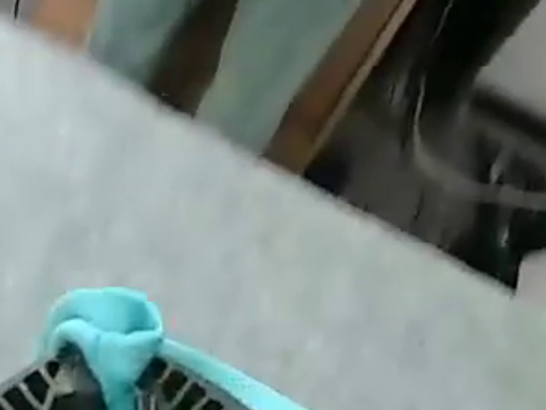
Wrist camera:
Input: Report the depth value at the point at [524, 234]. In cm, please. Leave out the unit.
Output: 182.6
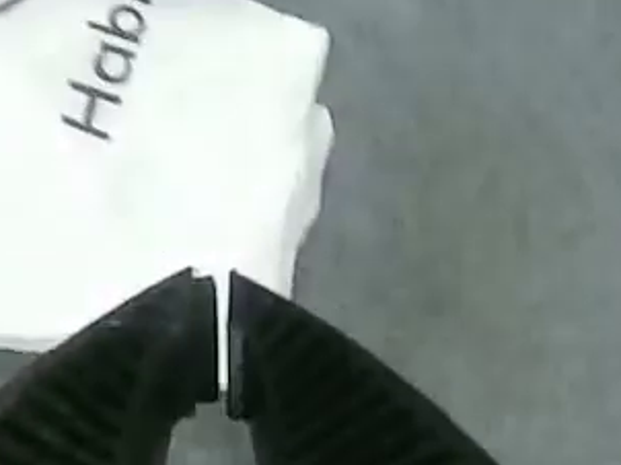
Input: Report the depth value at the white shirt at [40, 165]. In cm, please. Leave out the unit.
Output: 29.8
